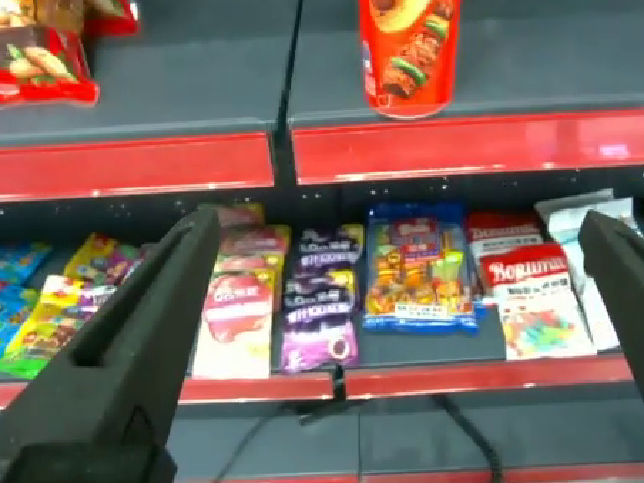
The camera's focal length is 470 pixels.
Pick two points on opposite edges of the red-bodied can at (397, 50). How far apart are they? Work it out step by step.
True span ~ 6.0 cm
Edge pixels: (362, 50), (455, 50)
Apparent span = 455 - 362 = 93 px
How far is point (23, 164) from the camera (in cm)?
34.0
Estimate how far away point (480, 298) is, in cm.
68.7
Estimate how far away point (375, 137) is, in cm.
32.6
